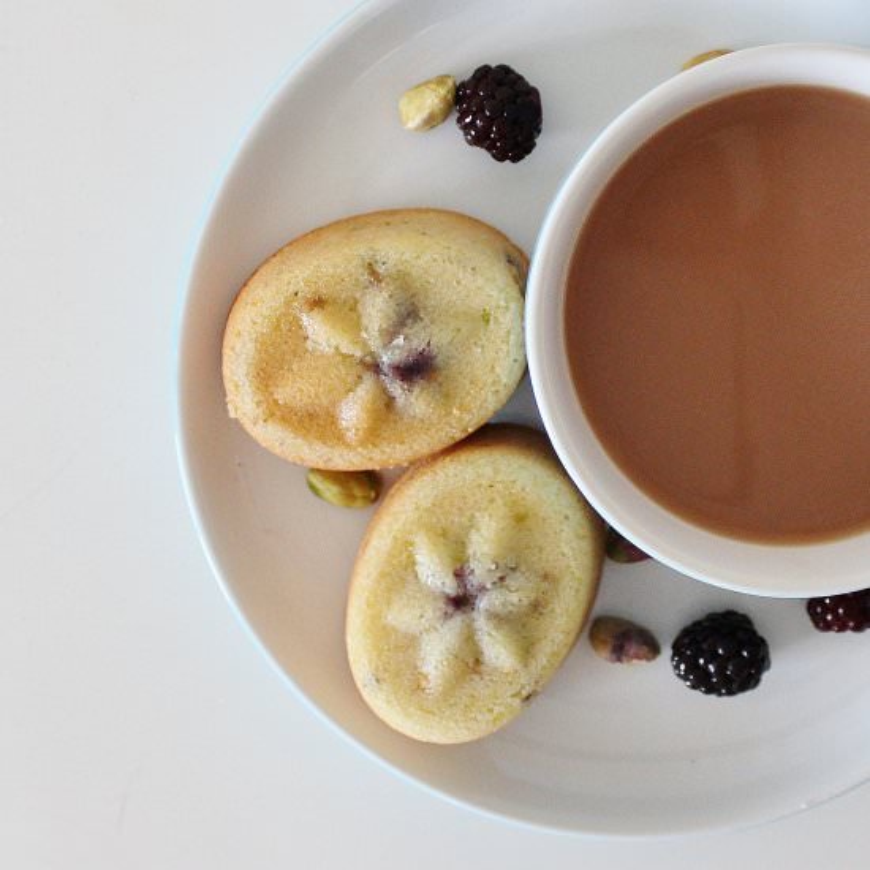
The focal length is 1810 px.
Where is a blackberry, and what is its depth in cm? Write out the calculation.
Location: (499, 113)
Edge pixels: (475, 70), (524, 155)
Span in the image = √((524 − 475)² + (155 − 70)²) = 98 px
True span ≈ 1.9 cm
Distance from the camera = focal length × true span / span in the image = 1810 × 1.9 / 98 = 35.1 cm
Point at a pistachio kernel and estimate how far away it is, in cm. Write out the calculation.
Location: (345, 487)
Edge pixels: (306, 481), (380, 491)
Span in the image = √((380 − 306)² + (491 − 481)²) = 75 px
True span ≈ 1.5 cm
Distance from the camera = focal length × true span / span in the image = 1810 × 1.5 / 75 = 36.2 cm
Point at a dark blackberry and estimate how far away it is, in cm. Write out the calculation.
Location: (720, 654)
Edge pixels: (671, 655), (769, 652)
Span in the image = √((769 − 671)² + (655 − 652)²) = 98 px
True span ≈ 2.0 cm
Distance from the camera = focal length × true span / span in the image = 1810 × 2.0 / 98 = 36.9 cm
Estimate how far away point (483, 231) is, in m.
0.362
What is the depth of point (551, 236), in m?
0.337
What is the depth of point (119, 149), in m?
0.388
